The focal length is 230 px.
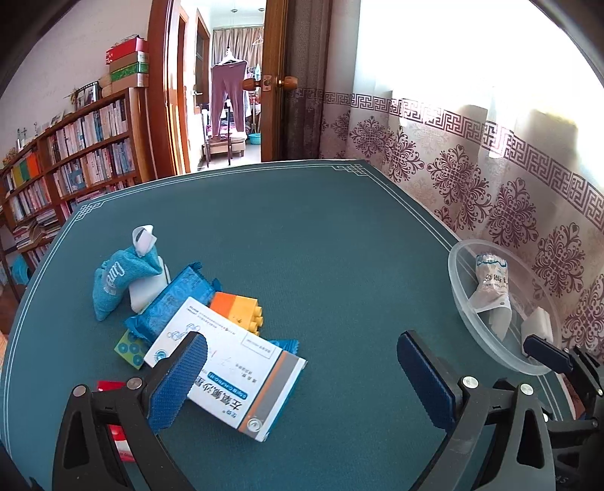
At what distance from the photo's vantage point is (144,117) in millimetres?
927

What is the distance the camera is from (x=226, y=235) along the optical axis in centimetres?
30.6

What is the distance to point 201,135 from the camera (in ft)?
8.43

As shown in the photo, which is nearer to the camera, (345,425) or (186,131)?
(345,425)

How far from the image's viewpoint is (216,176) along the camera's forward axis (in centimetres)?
44.8

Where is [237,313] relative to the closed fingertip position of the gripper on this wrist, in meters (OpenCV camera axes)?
(-0.054, 0.004, 0.053)

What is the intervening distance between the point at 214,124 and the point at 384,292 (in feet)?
9.39

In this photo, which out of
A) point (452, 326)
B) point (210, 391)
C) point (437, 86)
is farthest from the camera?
point (437, 86)

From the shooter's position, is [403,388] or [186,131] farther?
[186,131]

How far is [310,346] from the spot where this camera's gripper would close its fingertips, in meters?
0.08

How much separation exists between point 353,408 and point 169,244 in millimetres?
297

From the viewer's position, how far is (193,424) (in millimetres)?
136

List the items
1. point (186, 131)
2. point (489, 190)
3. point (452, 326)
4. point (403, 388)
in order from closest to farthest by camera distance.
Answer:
point (403, 388) → point (452, 326) → point (489, 190) → point (186, 131)

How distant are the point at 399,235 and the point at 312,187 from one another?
189 mm

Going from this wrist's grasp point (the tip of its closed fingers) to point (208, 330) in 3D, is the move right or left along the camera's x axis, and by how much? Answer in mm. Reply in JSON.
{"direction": "left", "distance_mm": 67}

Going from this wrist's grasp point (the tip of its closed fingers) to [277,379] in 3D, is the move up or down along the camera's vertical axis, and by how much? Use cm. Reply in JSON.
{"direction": "down", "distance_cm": 3.7}

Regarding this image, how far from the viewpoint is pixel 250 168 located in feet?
1.59

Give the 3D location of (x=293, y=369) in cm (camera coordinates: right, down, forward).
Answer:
(-0.6, 6.7, 14.0)

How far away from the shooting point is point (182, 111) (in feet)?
5.73

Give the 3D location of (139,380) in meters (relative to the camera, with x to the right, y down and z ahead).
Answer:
(-0.062, 0.043, 0.063)

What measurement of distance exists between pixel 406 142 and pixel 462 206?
0.19 metres

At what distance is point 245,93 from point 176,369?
2.89m

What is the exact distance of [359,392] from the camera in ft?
0.55

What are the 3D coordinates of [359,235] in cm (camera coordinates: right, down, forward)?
(8.0, -4.3, 32.4)

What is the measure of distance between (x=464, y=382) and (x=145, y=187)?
588 millimetres

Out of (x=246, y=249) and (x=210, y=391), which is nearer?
(x=210, y=391)

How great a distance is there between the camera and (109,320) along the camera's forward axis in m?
0.19
